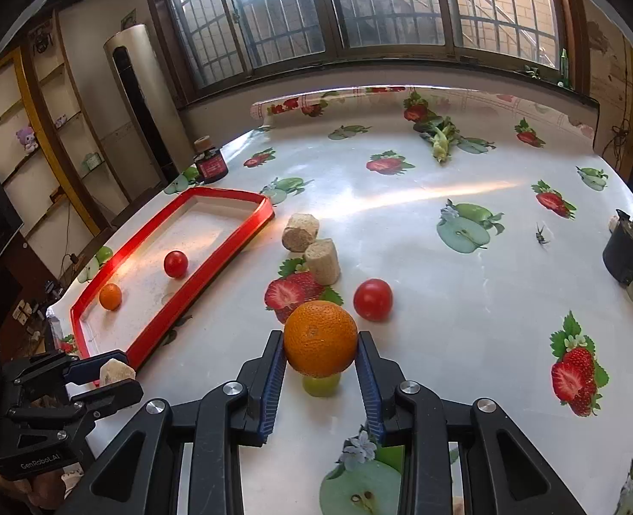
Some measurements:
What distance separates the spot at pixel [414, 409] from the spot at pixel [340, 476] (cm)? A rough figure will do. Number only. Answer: 11
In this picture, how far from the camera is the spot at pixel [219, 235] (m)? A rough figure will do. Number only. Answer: 0.33
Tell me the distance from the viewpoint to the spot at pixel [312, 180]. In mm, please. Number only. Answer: 387
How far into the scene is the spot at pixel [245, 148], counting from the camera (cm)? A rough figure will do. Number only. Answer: 59
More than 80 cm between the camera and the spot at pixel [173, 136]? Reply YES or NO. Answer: YES
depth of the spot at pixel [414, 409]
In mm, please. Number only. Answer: 65
